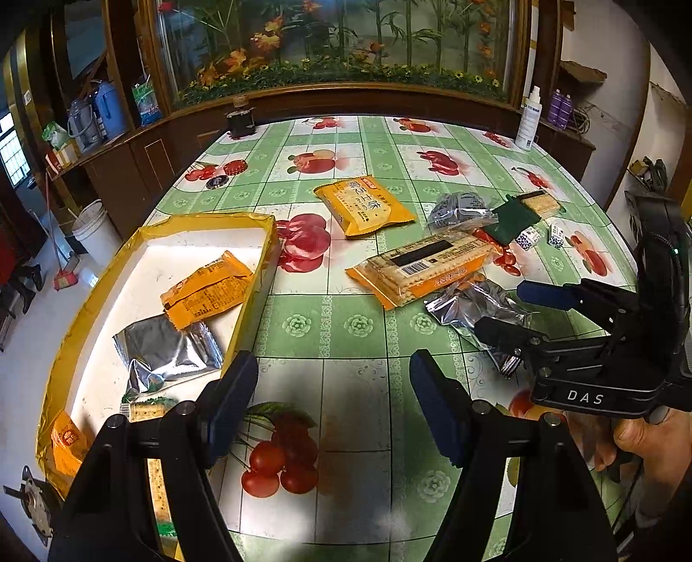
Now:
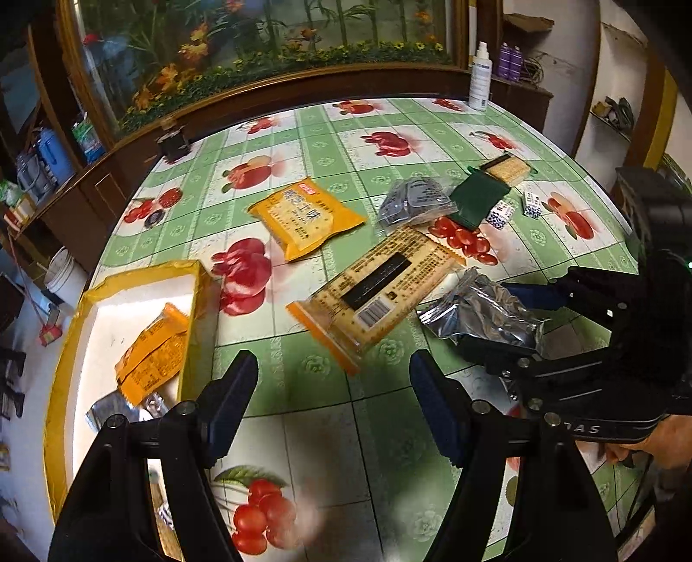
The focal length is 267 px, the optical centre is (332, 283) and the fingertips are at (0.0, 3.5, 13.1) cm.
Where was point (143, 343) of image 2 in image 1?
[200, 278]
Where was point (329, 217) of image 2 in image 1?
[387, 209]
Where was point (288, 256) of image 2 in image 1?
[349, 232]
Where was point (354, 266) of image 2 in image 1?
[406, 246]
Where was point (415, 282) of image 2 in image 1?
[455, 255]
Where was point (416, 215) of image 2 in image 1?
[462, 221]
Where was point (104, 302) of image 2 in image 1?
[158, 241]
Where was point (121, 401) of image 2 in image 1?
[164, 325]
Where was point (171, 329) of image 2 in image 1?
[229, 271]
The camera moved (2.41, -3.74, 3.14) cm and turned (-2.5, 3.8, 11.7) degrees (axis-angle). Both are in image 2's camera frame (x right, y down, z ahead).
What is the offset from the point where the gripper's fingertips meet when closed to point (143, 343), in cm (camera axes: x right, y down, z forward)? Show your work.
In image 1: (200, 278)
Lens distortion: too large to triangulate
Depth ~ 17.2 cm
Right of the camera ~ -15.3 cm
Down from the camera ~ 4.9 cm
From the fingertips = (right, down, depth) - fingertips = (-15.3, 4.9, 17.2) - (0.0, 3.5, 13.1) = (-15.3, 1.4, 4.1) cm
Is that point where the fingertips would close? no
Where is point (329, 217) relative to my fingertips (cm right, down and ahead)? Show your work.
In image 1: (387, 209)
Lens distortion: too large to triangulate
Depth ~ 23.2 cm
Right of the camera = (x - centre x) * depth / focal length = (329 - 332) * 23.2 / 267 = -0.3 cm
Down from the camera = (y - centre y) * depth / focal length = (217 - 283) * 23.2 / 267 = -5.7 cm
From the fingertips = (right, down, depth) - fingertips = (-0.3, -5.7, 23.2) - (0.0, 3.5, 13.1) = (-0.3, -9.2, 10.1) cm
Is that point where the fingertips would close? no
